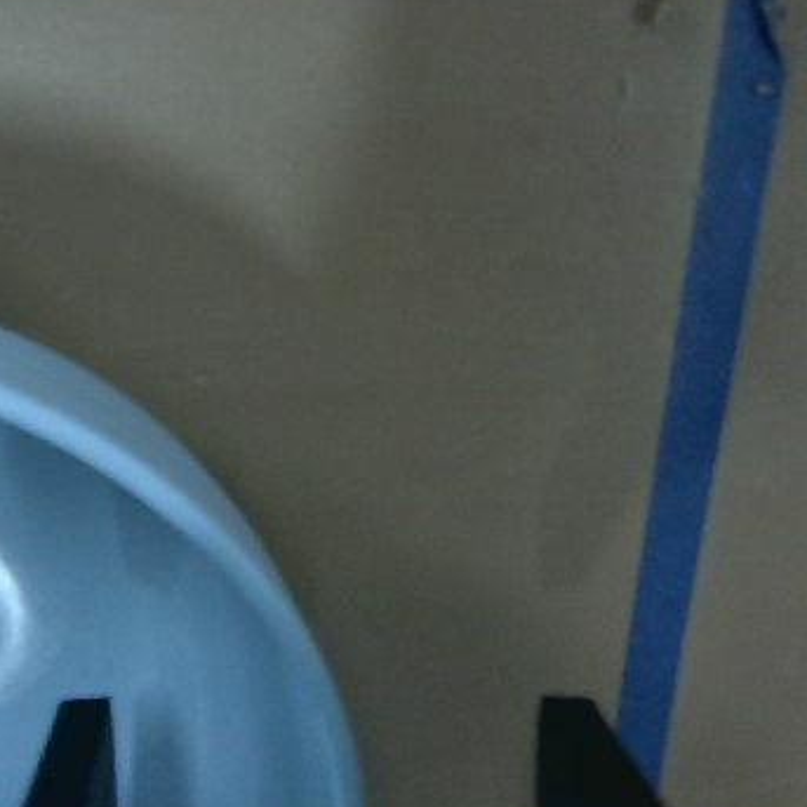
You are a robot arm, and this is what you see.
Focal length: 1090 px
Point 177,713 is 16 mm above the table.
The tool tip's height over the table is 26 mm.
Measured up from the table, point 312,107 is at 0 mm.
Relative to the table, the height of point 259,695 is 26 mm.
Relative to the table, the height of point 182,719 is 16 mm.
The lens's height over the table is 151 mm.
